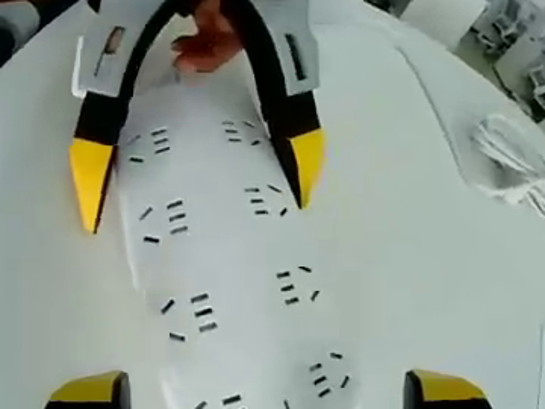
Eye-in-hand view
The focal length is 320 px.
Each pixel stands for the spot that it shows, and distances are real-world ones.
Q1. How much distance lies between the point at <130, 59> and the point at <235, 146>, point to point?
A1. About 7.2 centimetres.

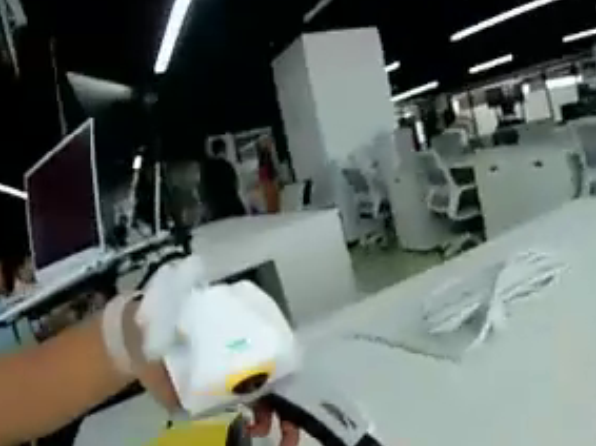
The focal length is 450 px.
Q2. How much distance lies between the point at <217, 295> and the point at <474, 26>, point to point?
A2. About 533.2 centimetres.

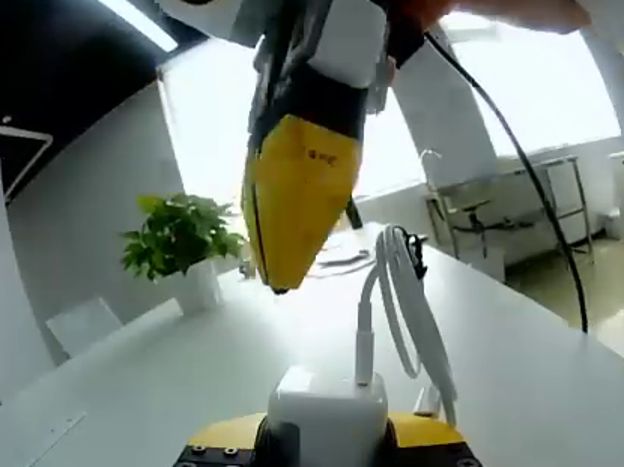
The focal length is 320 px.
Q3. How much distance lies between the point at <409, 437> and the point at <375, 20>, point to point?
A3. About 13.5 centimetres.

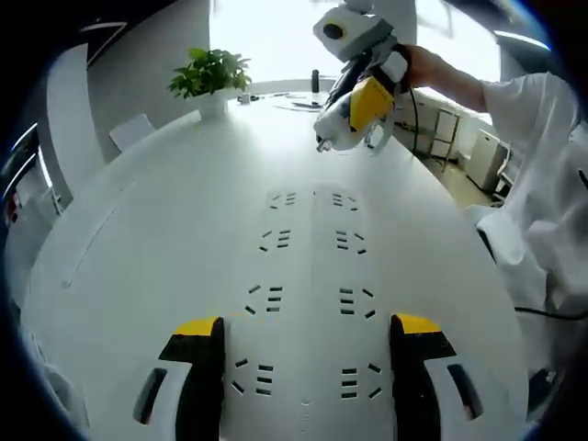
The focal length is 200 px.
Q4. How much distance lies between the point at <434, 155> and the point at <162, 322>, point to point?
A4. About 285.7 centimetres.

